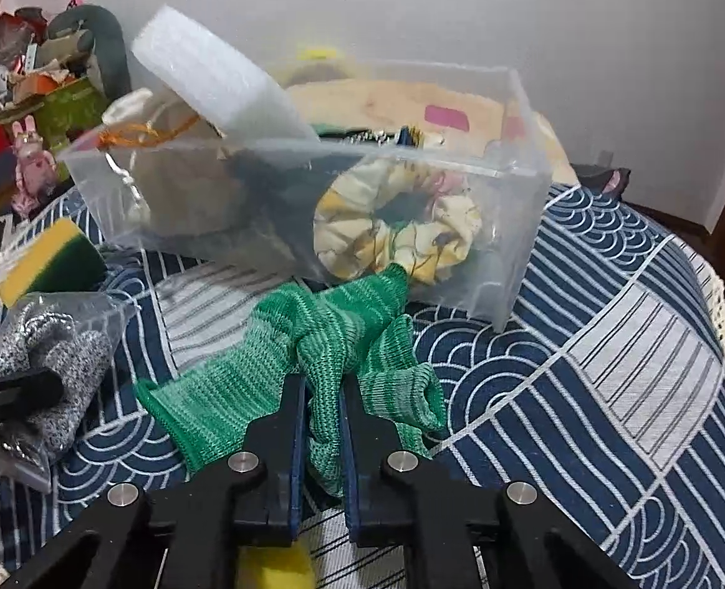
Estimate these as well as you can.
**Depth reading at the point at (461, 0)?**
Around 107.5 centimeters.

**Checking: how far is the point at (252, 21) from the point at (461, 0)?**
Around 80.5 centimeters.

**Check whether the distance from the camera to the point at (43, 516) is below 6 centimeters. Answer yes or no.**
No.

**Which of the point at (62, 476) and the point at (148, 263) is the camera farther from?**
The point at (148, 263).

